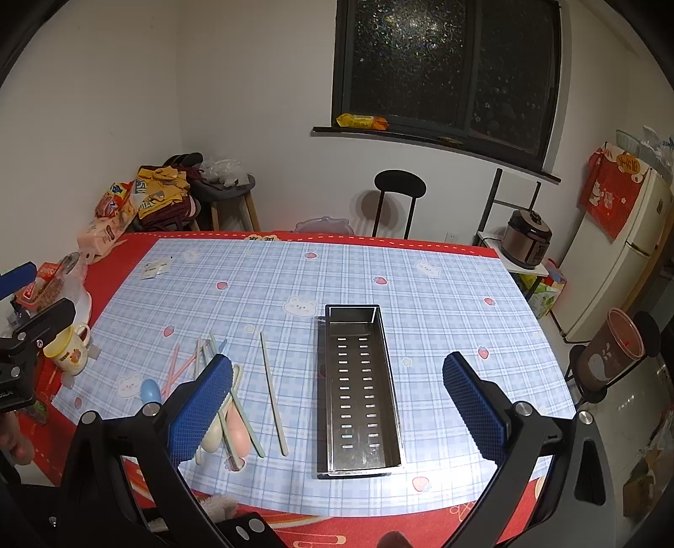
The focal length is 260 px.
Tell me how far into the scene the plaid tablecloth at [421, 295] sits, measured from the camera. 0.54 metres.
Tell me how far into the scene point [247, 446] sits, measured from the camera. 0.29 metres.
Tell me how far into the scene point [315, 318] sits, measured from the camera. 0.48 metres.
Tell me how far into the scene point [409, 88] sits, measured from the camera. 1.05 metres.
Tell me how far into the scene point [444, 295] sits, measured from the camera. 0.54 metres.
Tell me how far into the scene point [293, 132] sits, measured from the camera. 1.14 metres.
